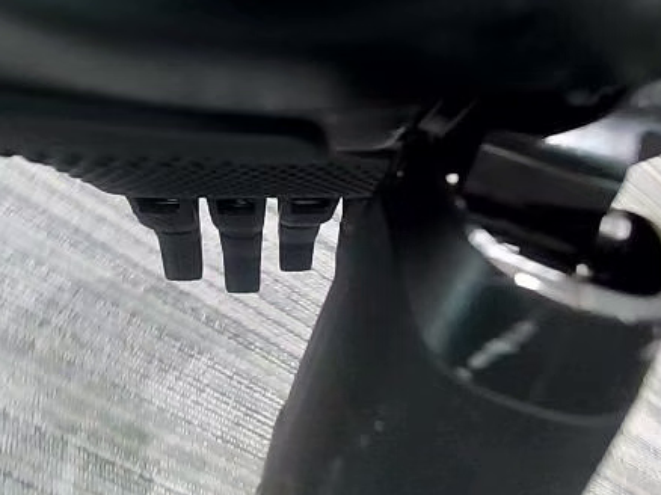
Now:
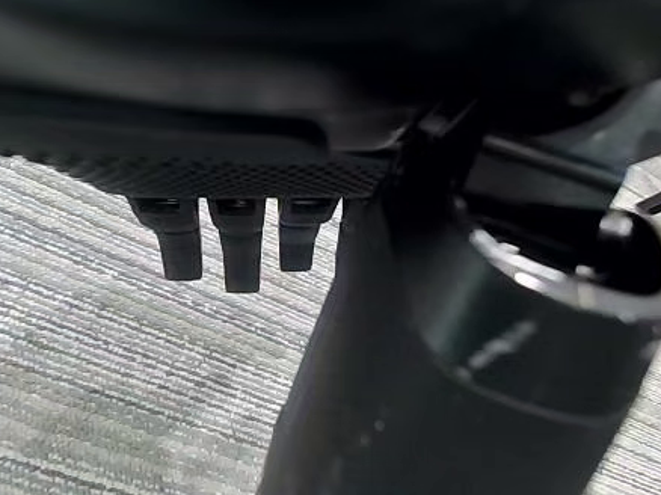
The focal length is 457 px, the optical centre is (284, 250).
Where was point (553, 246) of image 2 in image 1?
on the gripper
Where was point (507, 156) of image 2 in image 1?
on the gripper
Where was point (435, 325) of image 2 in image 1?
on the gripper
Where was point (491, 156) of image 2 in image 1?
on the gripper
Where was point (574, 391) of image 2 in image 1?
on the gripper
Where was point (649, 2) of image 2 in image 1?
on the gripper
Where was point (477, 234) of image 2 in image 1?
on the gripper
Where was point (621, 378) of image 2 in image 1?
on the gripper
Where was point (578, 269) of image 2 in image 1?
on the gripper
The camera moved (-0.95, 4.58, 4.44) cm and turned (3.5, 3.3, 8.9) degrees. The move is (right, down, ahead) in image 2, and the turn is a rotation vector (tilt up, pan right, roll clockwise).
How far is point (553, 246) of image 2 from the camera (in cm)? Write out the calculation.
Same point in image 1: it moves with the camera, so can't triangulate
Depth ≈ 6.4 cm
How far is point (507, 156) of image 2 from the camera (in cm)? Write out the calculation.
Same point in image 1: it moves with the camera, so can't triangulate
Depth ≈ 6.1 cm
